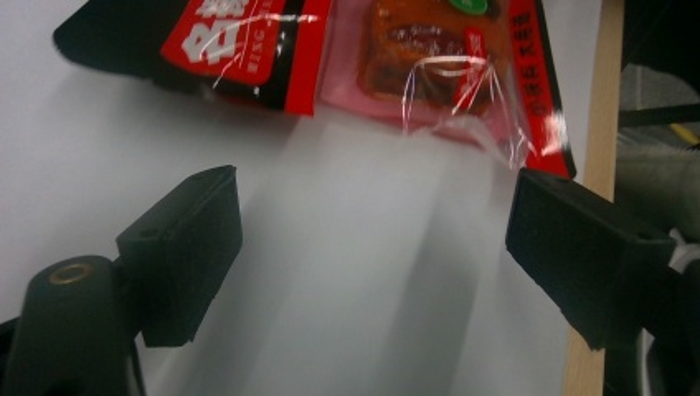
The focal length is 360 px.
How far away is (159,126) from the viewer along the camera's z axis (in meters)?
0.111

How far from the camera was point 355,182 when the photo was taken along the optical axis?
0.390ft

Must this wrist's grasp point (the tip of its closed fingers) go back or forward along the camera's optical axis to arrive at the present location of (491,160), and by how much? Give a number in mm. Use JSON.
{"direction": "forward", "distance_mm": 29}

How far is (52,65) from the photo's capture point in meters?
0.112

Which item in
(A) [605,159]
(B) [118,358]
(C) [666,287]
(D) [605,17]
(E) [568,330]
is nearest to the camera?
(B) [118,358]

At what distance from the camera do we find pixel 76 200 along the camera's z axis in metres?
0.096

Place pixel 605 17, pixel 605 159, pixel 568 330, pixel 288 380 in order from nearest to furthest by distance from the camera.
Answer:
pixel 288 380 < pixel 568 330 < pixel 605 159 < pixel 605 17

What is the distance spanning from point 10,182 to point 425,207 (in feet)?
0.389

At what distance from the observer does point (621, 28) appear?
206 mm

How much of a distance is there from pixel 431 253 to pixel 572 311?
4.4 cm

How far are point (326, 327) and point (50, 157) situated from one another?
9.0 centimetres

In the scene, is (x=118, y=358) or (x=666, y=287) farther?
(x=666, y=287)

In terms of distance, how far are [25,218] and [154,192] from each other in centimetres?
3.0

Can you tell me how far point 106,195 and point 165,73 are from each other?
3.9cm

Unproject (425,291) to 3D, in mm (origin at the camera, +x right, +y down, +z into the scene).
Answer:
(23, 28, 108)

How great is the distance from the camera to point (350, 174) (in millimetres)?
120

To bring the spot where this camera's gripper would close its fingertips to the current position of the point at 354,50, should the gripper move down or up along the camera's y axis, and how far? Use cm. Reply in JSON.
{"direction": "up", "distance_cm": 4.6}

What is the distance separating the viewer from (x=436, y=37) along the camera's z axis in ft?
0.388

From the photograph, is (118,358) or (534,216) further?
(534,216)

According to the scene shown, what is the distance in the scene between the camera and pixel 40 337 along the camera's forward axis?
1.83 inches

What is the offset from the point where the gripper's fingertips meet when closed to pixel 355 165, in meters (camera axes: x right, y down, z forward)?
(-0.003, -0.006, 0.014)

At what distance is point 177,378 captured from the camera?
85 millimetres

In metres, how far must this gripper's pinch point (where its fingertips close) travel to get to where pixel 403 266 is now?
0.028

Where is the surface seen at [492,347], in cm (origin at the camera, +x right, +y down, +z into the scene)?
(4.2, 4.4, 10.5)

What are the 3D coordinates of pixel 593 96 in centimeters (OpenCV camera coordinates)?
(11.7, -4.9, 17.0)

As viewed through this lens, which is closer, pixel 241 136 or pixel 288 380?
pixel 288 380
